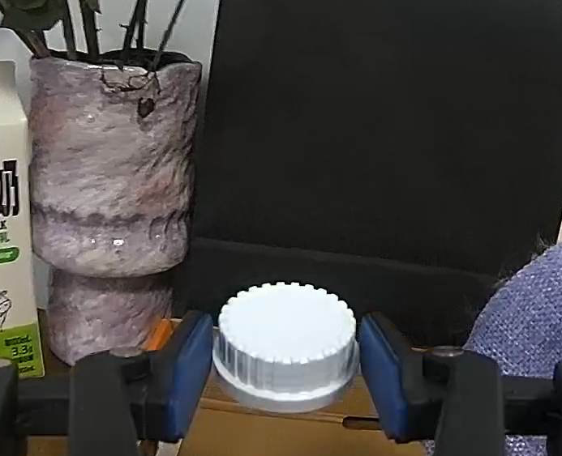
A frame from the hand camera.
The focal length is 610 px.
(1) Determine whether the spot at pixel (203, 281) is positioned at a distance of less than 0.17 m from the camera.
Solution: no
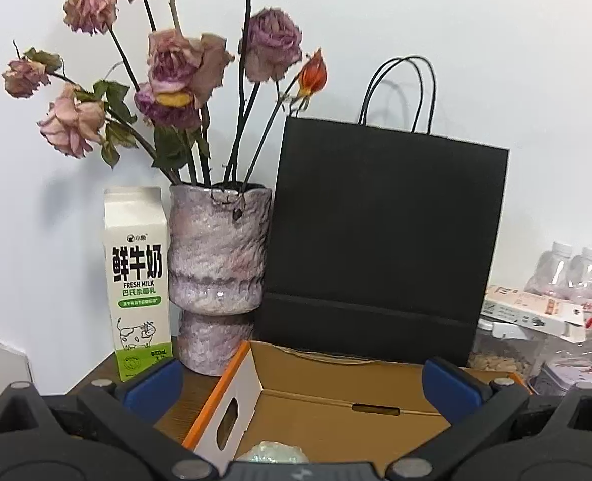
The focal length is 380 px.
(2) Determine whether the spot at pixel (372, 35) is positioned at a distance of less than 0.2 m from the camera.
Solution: no
